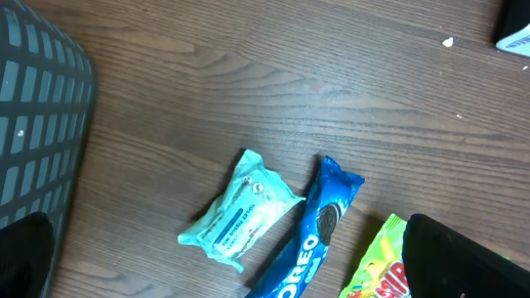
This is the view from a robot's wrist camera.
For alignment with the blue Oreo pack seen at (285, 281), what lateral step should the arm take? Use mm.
right: 64 mm
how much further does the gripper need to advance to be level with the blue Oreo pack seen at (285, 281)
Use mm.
161 mm
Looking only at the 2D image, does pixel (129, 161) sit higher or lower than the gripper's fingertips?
higher
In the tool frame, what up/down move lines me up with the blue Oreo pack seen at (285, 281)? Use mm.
down: 233 mm
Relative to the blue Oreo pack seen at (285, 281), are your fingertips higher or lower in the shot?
higher
